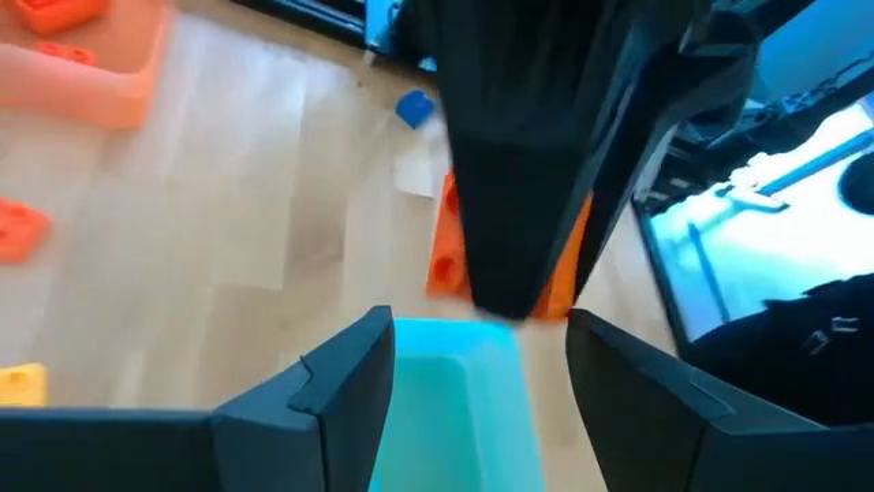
lateral correction for the orange tray at pixel (82, 82) - left
the orange tray at pixel (82, 82) approach depth from fingertips - 244 mm
the orange tray at pixel (82, 82) vertical displacement from TCP boresight, wrist camera - 62 mm up
